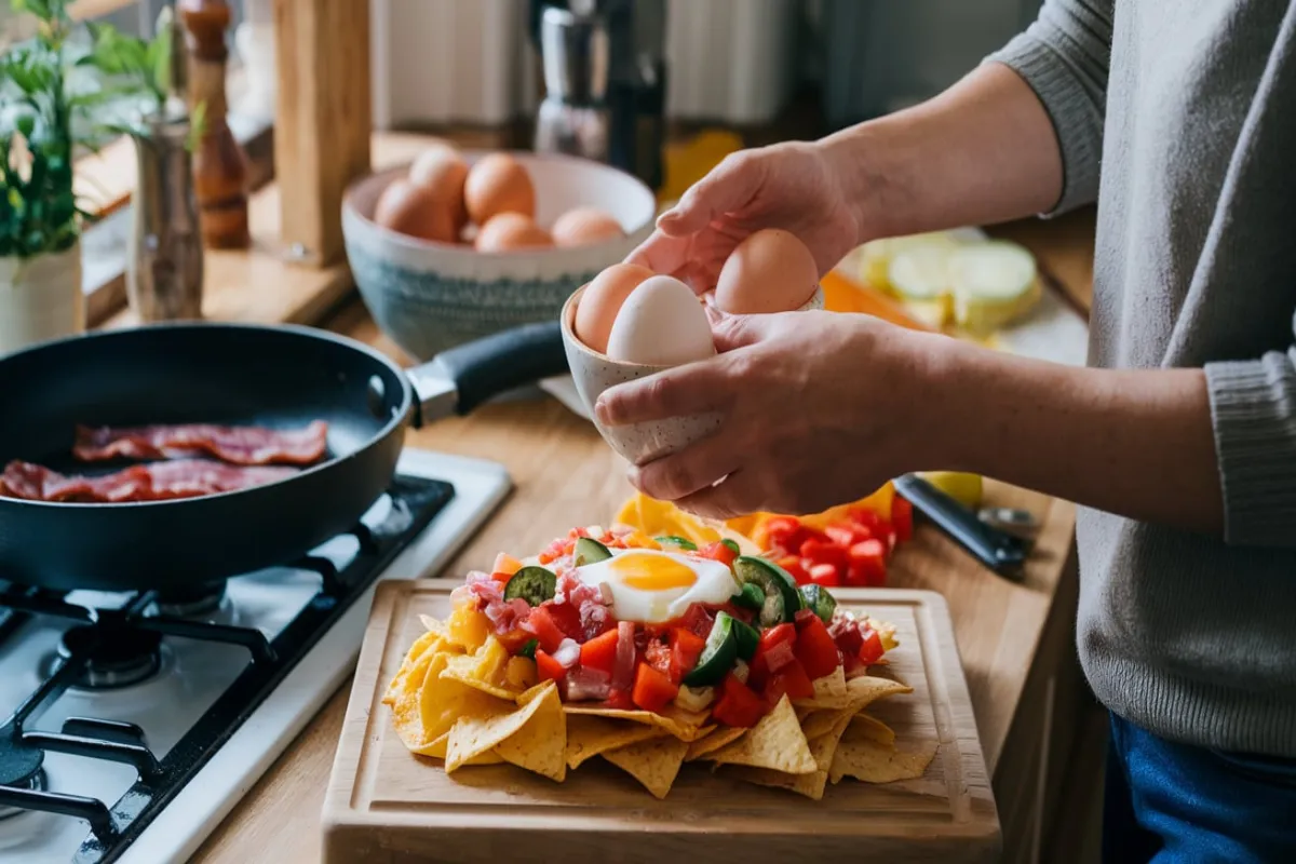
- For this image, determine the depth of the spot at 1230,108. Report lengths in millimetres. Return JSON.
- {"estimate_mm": 1139}
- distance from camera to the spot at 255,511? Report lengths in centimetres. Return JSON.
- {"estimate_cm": 134.2}
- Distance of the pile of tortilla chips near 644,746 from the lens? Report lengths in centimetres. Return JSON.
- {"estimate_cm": 126.0}
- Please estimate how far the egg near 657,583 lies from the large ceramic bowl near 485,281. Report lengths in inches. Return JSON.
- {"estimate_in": 16.3}
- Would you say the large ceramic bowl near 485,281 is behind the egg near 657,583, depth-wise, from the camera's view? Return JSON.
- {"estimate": true}
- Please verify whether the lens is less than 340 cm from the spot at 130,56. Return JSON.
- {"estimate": true}
